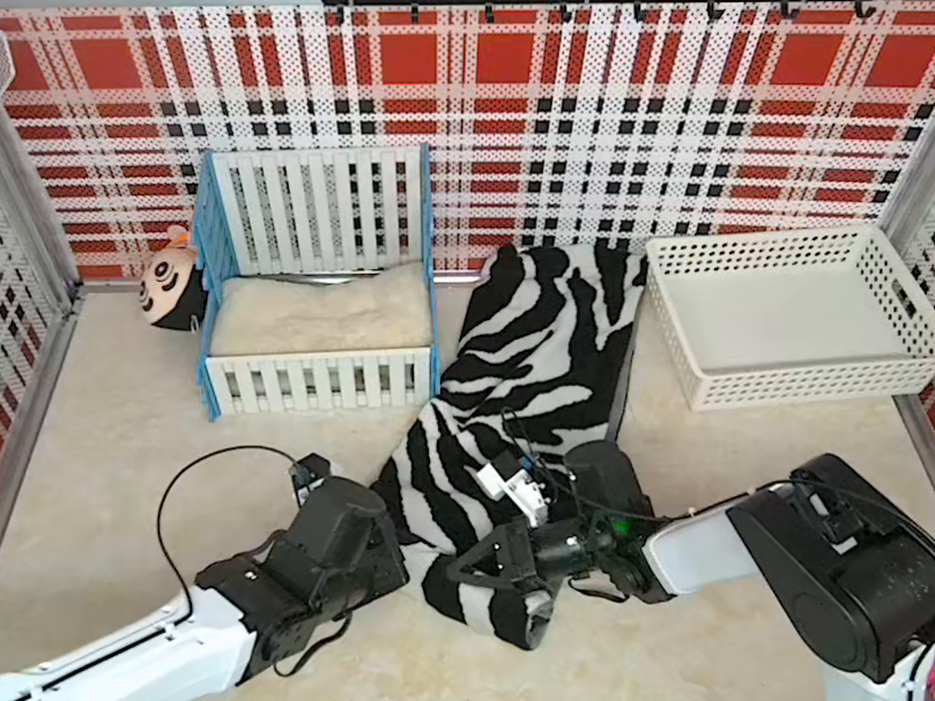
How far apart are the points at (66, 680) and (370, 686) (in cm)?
44.1
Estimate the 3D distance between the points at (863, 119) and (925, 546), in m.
0.711
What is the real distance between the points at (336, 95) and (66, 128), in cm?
35.9
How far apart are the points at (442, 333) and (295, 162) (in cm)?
30.1
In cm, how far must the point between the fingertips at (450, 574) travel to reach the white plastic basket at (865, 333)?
70.1
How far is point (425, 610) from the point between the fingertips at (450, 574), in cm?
4.7
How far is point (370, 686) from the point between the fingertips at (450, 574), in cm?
14.0
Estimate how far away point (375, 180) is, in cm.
115.3
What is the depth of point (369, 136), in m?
1.109
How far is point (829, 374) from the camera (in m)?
1.052
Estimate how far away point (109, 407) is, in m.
1.107
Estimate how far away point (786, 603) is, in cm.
57.0
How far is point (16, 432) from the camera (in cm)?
113.6
